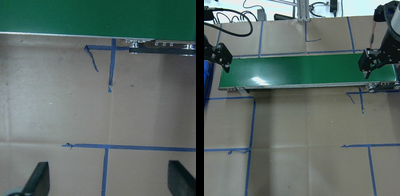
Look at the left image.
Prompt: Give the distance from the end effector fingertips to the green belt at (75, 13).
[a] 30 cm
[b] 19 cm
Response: a

